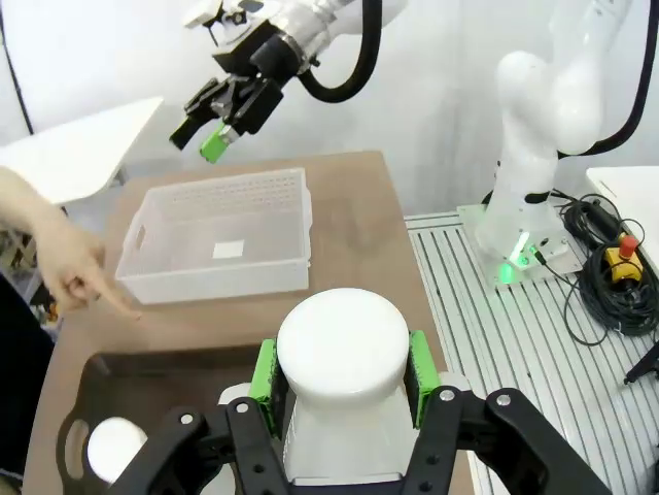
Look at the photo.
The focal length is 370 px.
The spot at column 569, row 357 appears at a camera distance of 594 millimetres.
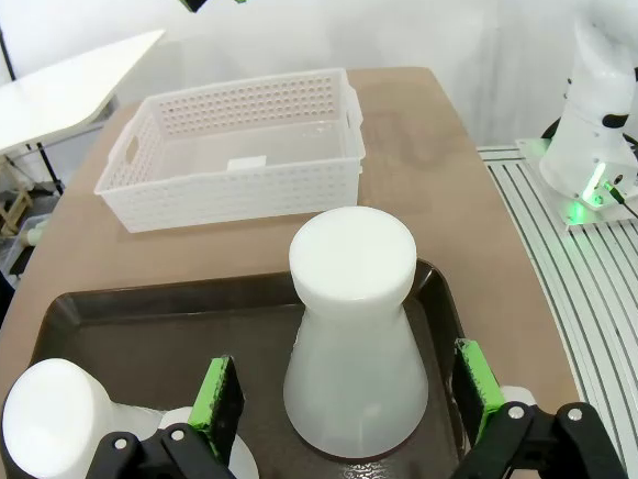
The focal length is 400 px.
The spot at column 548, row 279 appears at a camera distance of 531 millimetres.
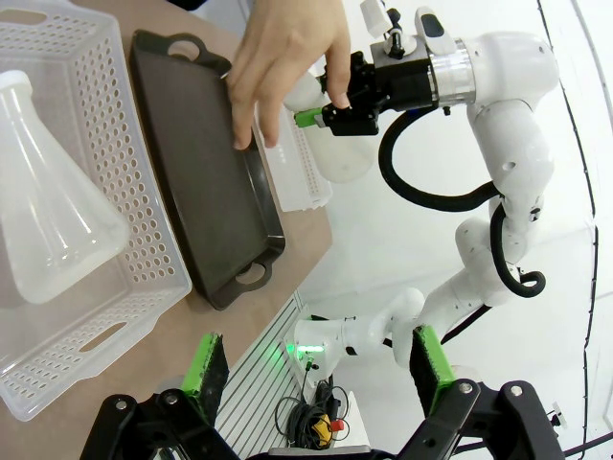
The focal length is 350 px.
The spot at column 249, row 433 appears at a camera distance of 703 millimetres.
